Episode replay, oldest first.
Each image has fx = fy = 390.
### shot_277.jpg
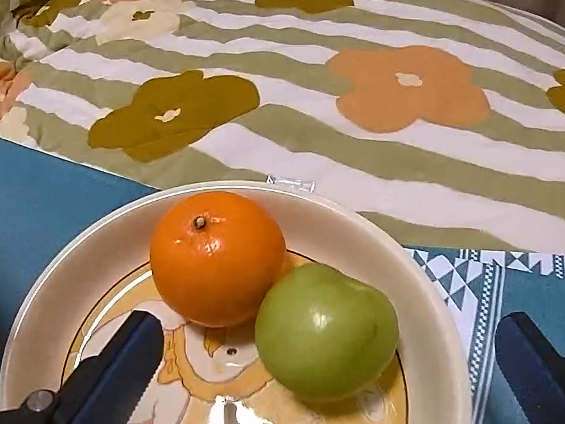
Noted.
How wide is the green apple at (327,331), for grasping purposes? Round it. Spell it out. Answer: Five centimetres.
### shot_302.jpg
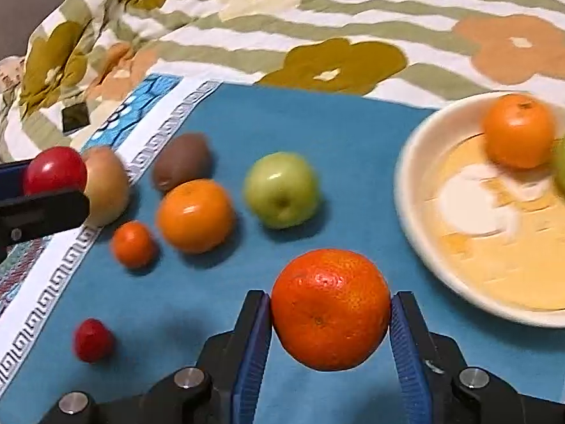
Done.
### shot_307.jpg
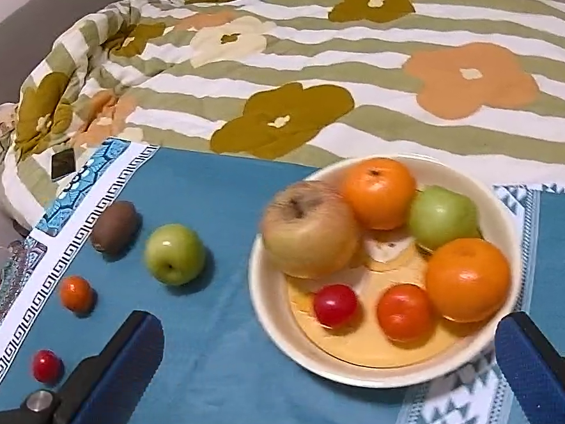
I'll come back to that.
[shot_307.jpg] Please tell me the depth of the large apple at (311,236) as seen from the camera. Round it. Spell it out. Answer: Twenty-six centimetres.
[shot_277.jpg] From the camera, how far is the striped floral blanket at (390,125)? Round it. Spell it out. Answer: Fifty-eight centimetres.
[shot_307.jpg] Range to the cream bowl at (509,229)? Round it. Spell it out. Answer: Twenty-seven centimetres.
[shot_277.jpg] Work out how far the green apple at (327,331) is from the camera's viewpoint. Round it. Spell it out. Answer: Thirteen centimetres.
